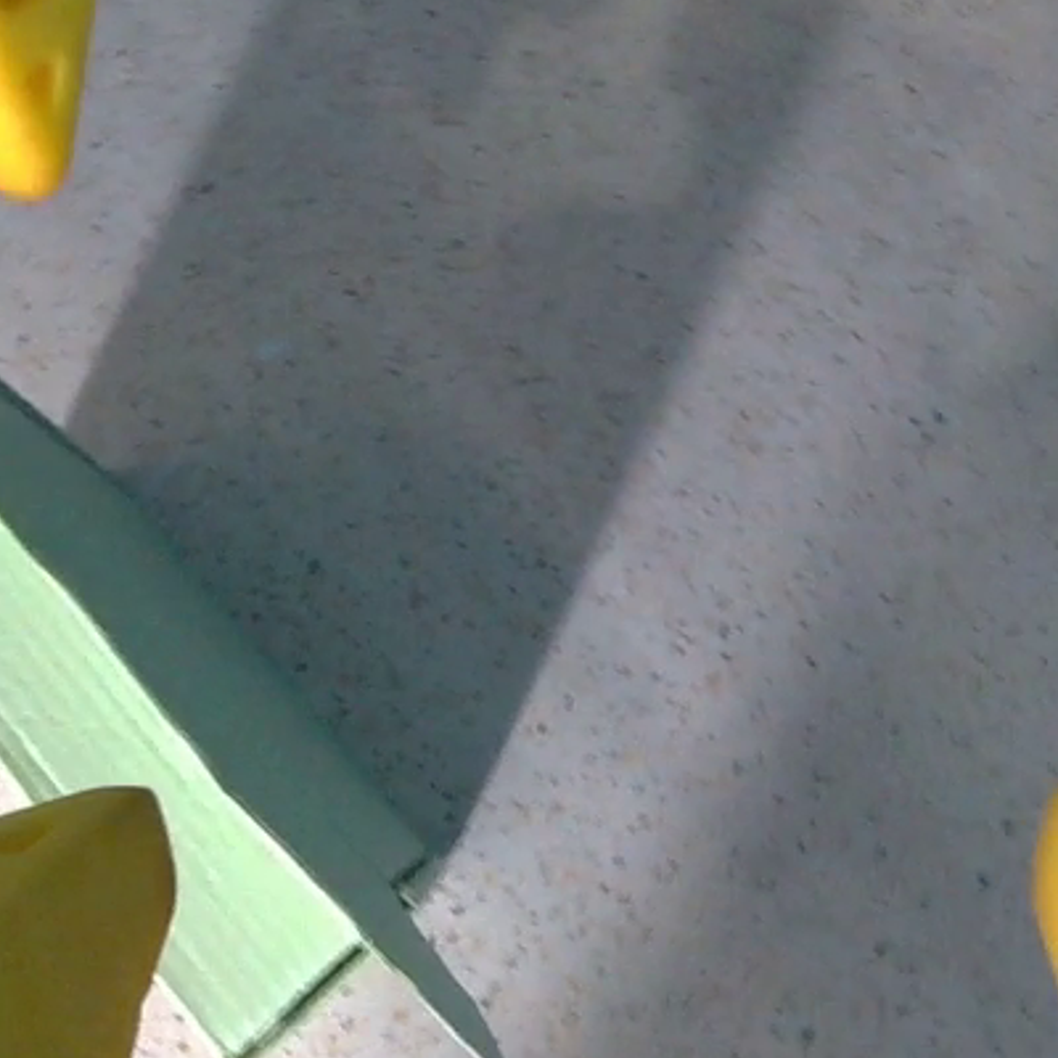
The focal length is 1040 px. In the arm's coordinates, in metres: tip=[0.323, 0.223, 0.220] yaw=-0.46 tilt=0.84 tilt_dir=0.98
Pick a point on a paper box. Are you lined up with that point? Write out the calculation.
Paper box: at (284, 842)
Where the gripper would land, going straight down: (495, 850)
Offset right in the picture ≈ -0.038 m
Offset up in the picture ≈ 0.001 m
Picture right, in the arm's axes = (cos(yaw), sin(yaw)) = (cos(-0.46), sin(-0.46)) = (0.896, -0.444)
Picture up, in the arm's axes = (-sin(yaw), cos(yaw)) = (0.444, 0.896)
Move = offset right × picture right + offset up × picture up = -0.038 × (0.896, -0.444) + 0.001 × (0.444, 0.896) = (-0.034, 0.018) m
Goal = tip + move = (0.323, 0.223) + (-0.034, 0.018) = (0.289, 0.241) m
Distance to move = √((-0.034)² + 0.018²) = 0.038 m
Lined up (within 0.02 m)? 0.038 ≥ 0.02, so no
